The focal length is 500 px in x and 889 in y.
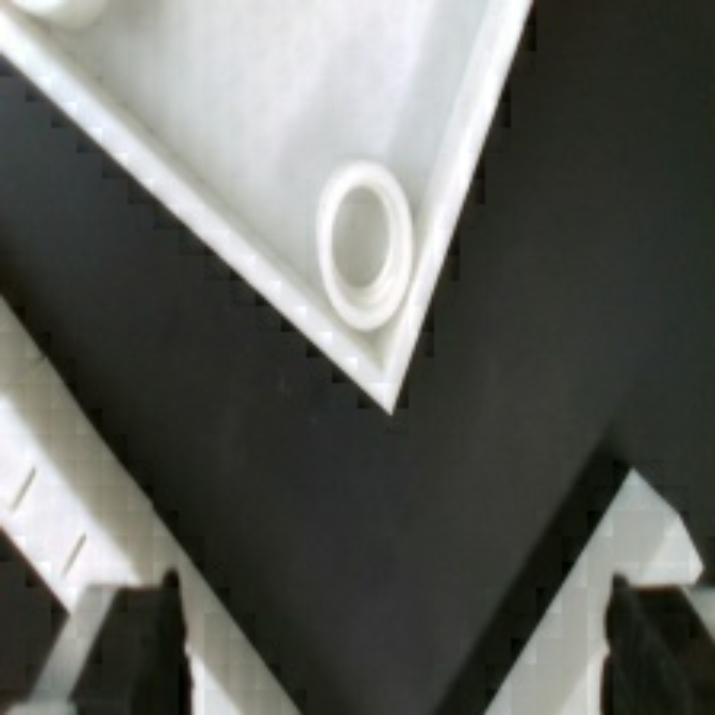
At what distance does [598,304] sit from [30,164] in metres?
0.228

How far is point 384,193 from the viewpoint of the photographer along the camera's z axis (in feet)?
0.569

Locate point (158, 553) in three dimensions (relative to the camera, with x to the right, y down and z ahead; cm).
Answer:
(-7.8, 4.4, 19.4)

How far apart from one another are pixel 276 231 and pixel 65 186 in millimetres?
76

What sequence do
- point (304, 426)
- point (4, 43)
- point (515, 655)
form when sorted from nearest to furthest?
point (4, 43)
point (304, 426)
point (515, 655)

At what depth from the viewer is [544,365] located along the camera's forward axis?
8.76 inches

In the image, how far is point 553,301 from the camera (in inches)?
8.62

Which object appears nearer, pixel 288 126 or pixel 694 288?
pixel 288 126

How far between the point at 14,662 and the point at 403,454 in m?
0.167

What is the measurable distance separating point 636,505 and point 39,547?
0.787 ft

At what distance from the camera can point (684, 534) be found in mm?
212

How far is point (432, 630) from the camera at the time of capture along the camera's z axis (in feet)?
0.764

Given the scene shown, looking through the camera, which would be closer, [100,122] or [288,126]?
[100,122]

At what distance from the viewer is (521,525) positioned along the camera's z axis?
23.2 cm

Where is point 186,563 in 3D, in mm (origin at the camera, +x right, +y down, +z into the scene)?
(-72, 49, 206)

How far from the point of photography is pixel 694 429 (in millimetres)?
238

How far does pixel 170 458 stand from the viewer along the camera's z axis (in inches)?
8.00

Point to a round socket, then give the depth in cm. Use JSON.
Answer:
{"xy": [362, 240], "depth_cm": 19.9}
